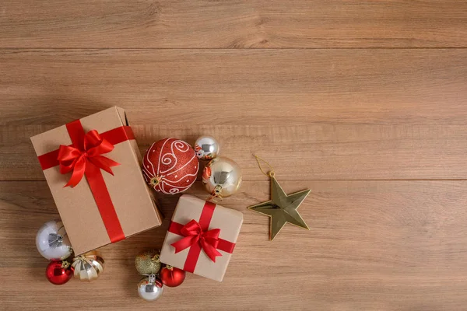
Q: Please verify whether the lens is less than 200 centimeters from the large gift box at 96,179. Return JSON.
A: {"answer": true}
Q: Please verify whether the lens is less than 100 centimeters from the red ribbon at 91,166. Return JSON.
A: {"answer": true}
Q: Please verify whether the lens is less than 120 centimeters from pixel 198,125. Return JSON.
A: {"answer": true}
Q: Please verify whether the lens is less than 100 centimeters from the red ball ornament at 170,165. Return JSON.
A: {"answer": true}
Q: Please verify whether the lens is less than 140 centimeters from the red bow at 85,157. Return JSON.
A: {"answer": true}
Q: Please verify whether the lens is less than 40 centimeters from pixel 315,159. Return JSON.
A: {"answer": false}
